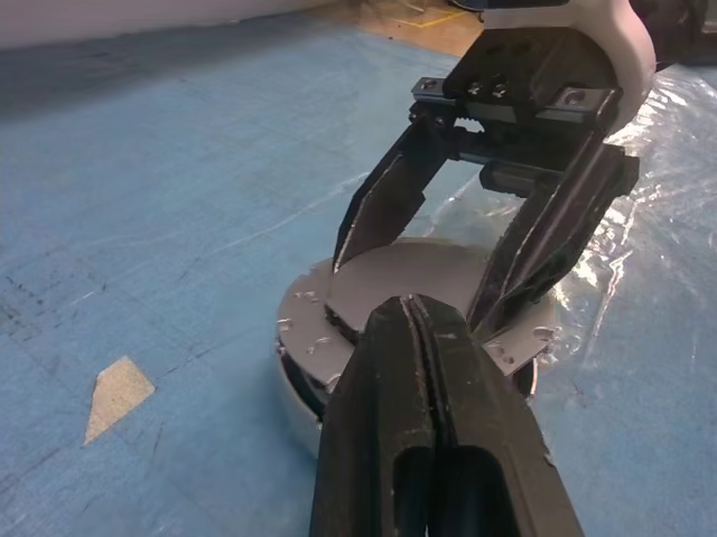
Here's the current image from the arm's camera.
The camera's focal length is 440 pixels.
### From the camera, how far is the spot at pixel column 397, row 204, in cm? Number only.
17.3

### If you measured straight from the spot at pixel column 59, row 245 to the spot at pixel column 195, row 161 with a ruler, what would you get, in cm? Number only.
11.2

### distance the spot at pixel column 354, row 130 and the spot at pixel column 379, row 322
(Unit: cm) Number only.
32.6

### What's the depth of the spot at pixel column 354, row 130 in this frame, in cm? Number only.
38.0

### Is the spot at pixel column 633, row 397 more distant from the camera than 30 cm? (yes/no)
No

